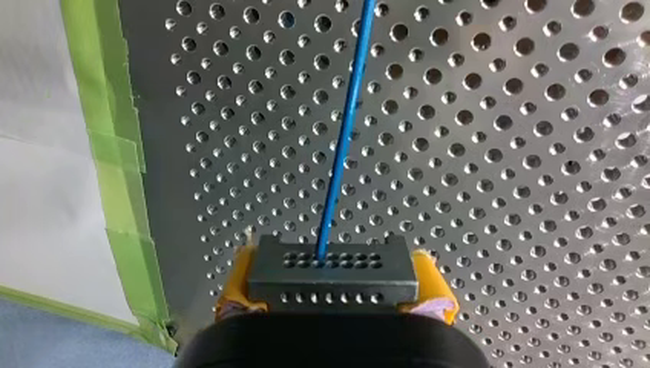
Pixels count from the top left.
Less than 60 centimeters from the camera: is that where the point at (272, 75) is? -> yes
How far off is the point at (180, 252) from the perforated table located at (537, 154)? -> Close to 273 millimeters.
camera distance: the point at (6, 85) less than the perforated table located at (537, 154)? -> no
